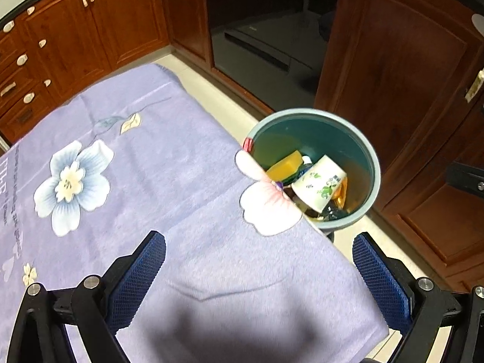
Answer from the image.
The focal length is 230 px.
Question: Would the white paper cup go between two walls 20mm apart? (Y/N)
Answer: N

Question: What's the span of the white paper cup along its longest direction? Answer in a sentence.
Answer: The longest side of the white paper cup is approximately 84mm.

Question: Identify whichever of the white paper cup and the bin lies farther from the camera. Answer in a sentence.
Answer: Between the white paper cup and the bin, the greater distance from the camera belongs to the bin.

